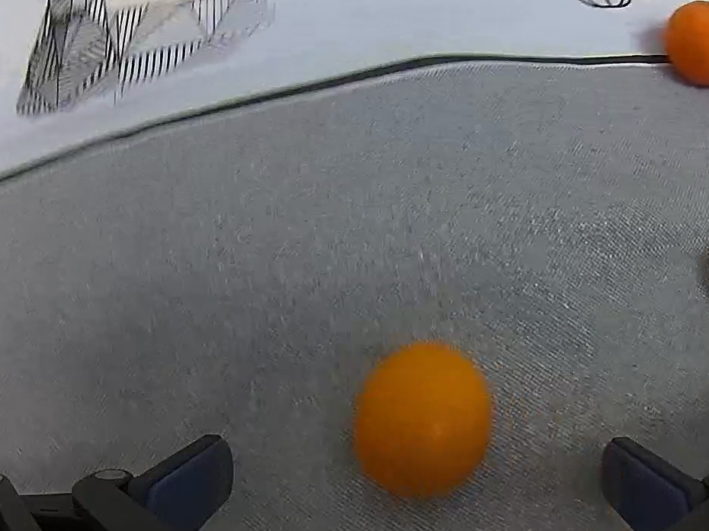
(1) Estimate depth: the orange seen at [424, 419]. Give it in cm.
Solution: 13.0
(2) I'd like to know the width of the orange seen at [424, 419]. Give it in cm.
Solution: 3.5
